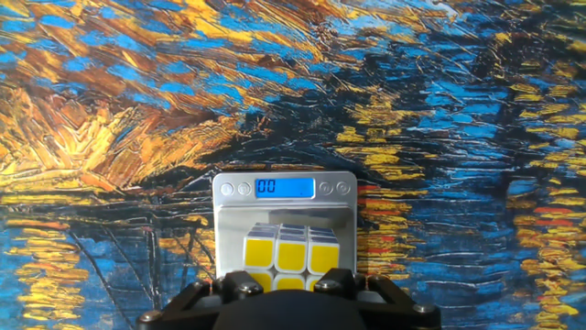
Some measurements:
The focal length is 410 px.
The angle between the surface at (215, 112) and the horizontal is 0 degrees.
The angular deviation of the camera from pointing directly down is 9 degrees.
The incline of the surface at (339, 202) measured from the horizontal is 7 degrees.
